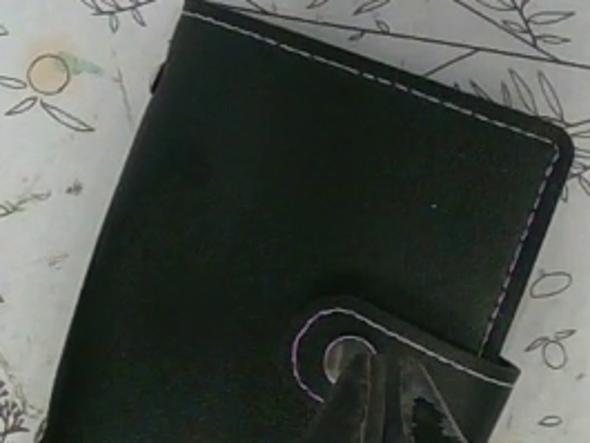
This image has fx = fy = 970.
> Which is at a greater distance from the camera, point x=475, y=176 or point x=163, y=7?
Point x=163, y=7.
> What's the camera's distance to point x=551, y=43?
Roughly 18.1 cm.
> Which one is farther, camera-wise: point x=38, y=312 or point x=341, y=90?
Point x=38, y=312.
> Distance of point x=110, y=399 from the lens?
Roughly 18.3 cm.
